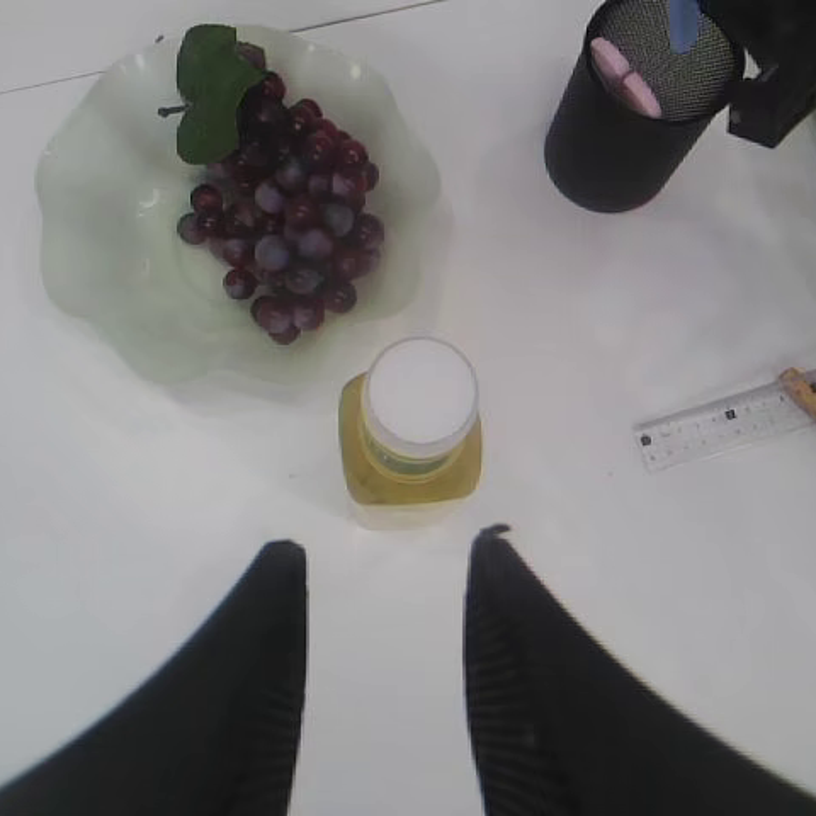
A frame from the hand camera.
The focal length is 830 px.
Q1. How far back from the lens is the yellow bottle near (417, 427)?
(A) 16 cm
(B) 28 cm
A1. B

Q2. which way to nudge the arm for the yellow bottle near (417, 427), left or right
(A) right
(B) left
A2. A

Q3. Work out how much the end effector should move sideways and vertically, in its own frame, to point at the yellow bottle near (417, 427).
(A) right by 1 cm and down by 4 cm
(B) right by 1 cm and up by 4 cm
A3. A

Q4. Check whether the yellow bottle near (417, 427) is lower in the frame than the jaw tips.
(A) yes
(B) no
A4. B

